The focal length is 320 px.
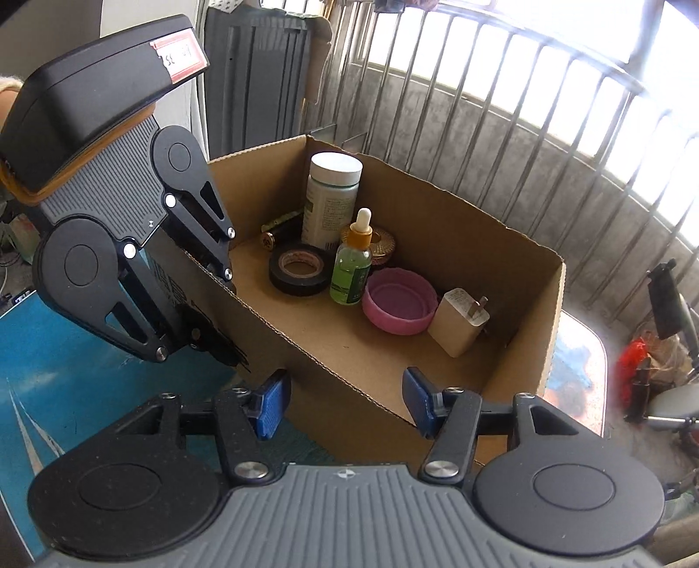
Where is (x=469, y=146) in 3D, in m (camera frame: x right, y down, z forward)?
(0.611, -0.731, 1.409)

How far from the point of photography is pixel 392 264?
37.0 centimetres

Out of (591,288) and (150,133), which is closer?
(150,133)

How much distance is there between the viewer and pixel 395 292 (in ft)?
1.127

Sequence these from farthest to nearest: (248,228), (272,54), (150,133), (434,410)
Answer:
(272,54)
(248,228)
(150,133)
(434,410)

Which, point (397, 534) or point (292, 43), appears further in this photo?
point (292, 43)

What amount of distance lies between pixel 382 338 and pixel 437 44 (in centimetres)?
162.1

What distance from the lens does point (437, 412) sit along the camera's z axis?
0.089 meters

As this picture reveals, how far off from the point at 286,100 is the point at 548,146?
114.1 cm

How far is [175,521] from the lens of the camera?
3.8 cm

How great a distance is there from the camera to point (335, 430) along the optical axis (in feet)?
0.501

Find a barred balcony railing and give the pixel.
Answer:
(517,112)

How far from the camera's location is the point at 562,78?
91.3 centimetres

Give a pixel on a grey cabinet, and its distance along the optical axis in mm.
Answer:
(263, 80), 940 mm

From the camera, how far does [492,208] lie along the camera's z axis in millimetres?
1476

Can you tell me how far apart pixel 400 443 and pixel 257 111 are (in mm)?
1208

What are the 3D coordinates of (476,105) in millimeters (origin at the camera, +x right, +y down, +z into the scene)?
(623, -904, 1270)

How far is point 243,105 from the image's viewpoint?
0.964 m

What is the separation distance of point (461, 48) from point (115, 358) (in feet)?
5.617
